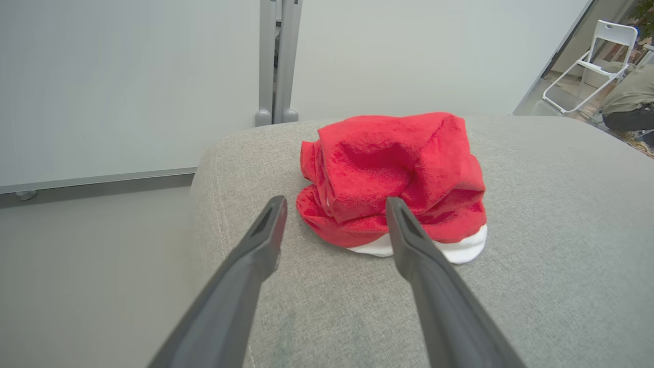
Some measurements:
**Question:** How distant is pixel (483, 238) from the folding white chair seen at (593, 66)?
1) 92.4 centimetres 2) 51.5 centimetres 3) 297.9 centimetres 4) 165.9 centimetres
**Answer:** 3

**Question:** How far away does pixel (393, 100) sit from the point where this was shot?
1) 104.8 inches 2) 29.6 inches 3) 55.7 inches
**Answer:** 2

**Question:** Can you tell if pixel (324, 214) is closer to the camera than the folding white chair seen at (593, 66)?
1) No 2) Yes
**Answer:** 2

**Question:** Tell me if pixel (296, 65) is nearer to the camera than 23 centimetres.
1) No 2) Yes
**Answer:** 1

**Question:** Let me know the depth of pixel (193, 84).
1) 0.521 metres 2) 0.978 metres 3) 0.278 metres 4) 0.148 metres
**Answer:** 1

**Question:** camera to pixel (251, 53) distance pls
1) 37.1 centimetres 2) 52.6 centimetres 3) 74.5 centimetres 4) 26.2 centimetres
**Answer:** 2

